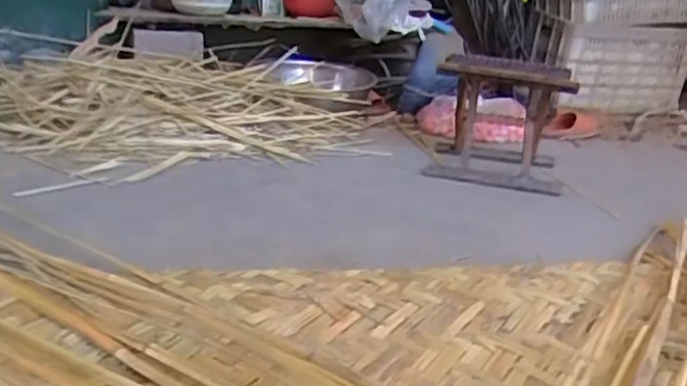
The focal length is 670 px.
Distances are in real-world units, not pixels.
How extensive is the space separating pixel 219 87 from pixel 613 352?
111.2 centimetres

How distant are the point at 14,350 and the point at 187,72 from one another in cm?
112.7

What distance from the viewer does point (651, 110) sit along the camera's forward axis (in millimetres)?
1952

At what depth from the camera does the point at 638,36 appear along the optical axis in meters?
1.823

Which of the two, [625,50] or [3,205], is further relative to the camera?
[625,50]

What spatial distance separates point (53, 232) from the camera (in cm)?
97.3

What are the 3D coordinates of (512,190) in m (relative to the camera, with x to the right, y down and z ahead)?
(0.341, -0.005, 1.364)

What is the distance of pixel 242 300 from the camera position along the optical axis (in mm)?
851

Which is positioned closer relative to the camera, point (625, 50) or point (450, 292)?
point (450, 292)

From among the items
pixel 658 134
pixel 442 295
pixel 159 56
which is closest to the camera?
pixel 442 295

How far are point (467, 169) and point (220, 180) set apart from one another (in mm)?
521

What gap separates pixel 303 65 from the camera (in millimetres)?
1749

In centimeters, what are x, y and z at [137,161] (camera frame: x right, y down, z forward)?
(-41.6, -6.4, 135.9)

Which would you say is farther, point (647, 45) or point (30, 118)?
point (647, 45)

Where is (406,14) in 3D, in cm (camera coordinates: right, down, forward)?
(15.1, -43.1, 162.2)

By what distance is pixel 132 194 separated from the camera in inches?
47.65

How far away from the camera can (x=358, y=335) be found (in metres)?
0.807

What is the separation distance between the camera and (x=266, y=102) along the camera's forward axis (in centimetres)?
159.2

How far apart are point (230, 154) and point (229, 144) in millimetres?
26

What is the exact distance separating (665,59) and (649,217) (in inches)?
23.96

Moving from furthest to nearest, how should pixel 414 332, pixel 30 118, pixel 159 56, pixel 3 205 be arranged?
1. pixel 159 56
2. pixel 30 118
3. pixel 3 205
4. pixel 414 332

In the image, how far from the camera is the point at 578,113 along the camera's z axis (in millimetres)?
1791

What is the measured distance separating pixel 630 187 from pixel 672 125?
53.0 cm
